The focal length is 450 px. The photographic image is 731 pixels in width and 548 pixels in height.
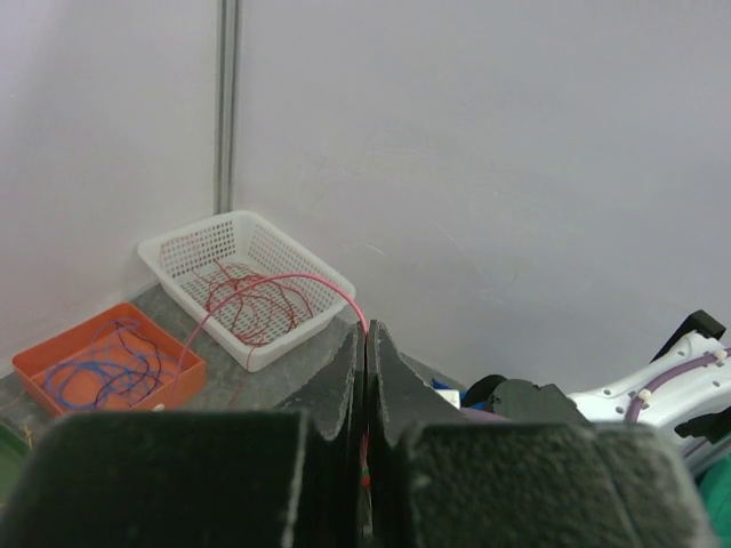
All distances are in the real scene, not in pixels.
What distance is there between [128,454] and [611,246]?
74.1 cm

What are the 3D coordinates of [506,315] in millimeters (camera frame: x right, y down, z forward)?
(242, 72, 805)

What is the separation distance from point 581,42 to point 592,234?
0.874 feet

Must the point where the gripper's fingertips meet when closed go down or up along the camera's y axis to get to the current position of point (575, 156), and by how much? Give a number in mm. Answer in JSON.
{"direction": "up", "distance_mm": 187}

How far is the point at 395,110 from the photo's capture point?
720mm

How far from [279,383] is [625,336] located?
1.911 feet

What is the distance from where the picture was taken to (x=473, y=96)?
2.152 ft

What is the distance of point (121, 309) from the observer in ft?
2.48

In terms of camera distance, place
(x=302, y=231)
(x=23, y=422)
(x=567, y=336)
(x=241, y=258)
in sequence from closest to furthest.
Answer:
(x=23, y=422)
(x=567, y=336)
(x=302, y=231)
(x=241, y=258)

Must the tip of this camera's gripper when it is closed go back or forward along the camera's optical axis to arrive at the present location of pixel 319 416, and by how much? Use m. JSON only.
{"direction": "back", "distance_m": 0.076}

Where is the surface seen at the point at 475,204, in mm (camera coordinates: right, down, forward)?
(170, -116, 734)

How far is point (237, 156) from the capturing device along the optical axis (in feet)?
3.00

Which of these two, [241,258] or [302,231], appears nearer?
[302,231]

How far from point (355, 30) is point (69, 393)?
0.71 m

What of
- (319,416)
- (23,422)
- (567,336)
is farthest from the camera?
(567,336)

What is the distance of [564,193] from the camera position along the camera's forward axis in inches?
26.09

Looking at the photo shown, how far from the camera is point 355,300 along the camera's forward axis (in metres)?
0.95

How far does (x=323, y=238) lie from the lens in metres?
0.91

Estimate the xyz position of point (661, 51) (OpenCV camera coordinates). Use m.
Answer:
(0.352, -0.271, 0.536)

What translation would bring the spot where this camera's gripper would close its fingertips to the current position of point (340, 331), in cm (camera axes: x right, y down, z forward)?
(-6.1, 9.5, 75.7)

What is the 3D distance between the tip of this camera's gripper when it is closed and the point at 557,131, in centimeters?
59.1

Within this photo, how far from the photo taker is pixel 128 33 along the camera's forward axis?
0.63 metres

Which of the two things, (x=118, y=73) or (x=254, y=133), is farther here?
(x=254, y=133)

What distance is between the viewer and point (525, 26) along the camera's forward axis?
0.59 meters

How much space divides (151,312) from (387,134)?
0.54 m

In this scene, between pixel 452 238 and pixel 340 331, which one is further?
pixel 340 331

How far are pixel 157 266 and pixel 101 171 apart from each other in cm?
17.8
